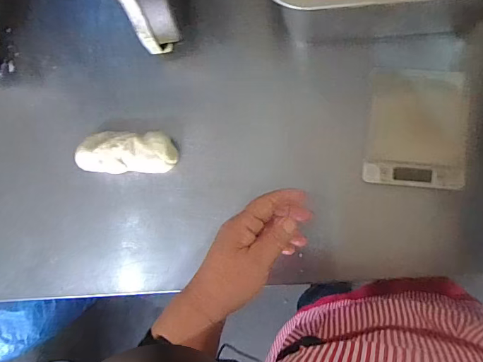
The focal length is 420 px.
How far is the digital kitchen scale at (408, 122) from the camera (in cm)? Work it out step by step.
Endpoints: (416, 69), (417, 187)
Real size: about 12.6 cm
Apparent size = sqrt((417 - 416)^2 + (187 - 69)^2) = 118 px
Depth = focal length * real size / apparent size = 420 * 12.6 / 118 = 44.8 cm
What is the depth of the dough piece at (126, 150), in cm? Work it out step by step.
Endpoints: (74, 153), (179, 153)
Real size: about 12.1 cm
Apparent size = 179 - 74 = 105 px
Depth = focal length * real size / apparent size = 420 * 12.1 / 105 = 48.4 cm
